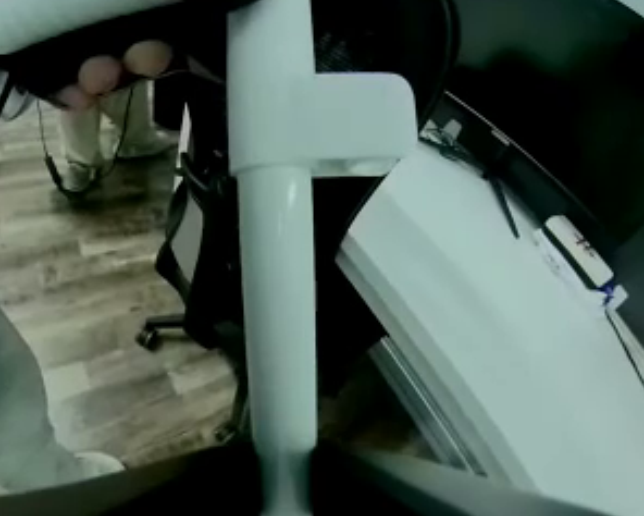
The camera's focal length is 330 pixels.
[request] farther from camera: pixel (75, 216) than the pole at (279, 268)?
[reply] yep
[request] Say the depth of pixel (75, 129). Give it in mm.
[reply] 1022
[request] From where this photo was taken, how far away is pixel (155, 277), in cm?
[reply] 106.6
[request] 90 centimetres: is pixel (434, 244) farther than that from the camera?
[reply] nope
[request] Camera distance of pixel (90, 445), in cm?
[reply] 64.8
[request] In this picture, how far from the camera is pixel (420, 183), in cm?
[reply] 54.9
